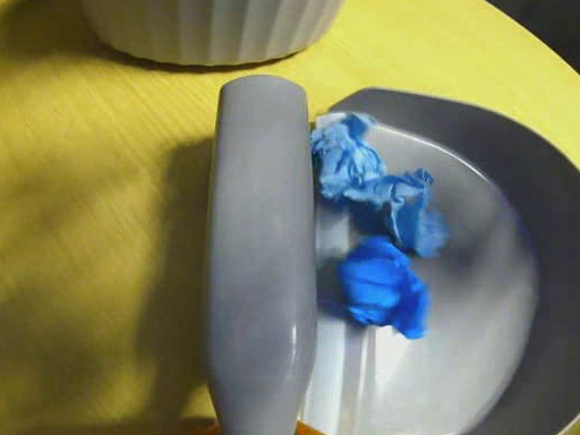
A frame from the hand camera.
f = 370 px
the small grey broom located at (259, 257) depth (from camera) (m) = 0.096
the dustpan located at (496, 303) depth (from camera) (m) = 0.173
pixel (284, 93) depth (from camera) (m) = 0.124
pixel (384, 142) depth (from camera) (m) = 0.189
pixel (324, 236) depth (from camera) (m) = 0.166
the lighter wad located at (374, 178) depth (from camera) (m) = 0.161
